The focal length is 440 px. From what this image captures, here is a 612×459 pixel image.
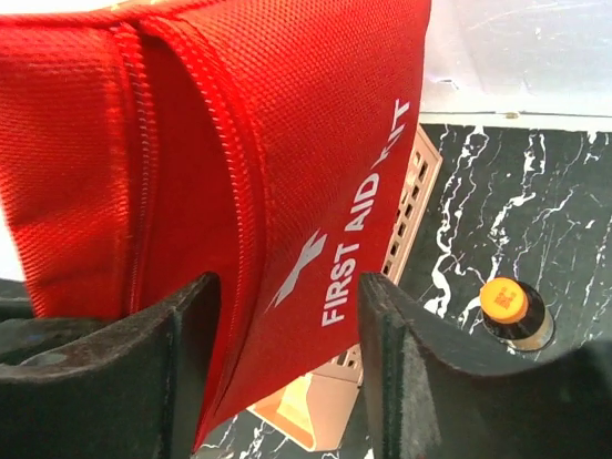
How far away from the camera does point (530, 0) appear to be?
1.100ft

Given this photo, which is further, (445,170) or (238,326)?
(445,170)

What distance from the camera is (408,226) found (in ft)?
1.459

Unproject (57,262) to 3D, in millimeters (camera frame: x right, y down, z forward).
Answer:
(-61, 8, 106)

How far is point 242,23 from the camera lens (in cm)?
9.6

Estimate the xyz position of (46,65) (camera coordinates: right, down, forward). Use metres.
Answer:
(-0.048, -0.030, 0.081)

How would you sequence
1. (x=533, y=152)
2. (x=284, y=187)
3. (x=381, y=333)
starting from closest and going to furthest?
(x=381, y=333), (x=284, y=187), (x=533, y=152)

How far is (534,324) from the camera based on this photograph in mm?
302

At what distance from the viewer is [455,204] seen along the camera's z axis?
0.444m

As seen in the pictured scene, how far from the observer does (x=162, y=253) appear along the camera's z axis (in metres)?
0.120

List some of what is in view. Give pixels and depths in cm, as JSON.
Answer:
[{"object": "red first-aid pouch", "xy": [289, 126], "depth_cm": 10.6}]

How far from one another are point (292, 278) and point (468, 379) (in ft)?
0.358

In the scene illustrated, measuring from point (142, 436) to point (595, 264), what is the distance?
1.290 ft

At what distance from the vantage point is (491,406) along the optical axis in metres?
0.036

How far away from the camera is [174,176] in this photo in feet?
0.358

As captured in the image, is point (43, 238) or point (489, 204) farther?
point (489, 204)

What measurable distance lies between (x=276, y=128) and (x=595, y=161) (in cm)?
38.6

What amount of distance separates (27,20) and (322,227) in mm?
94
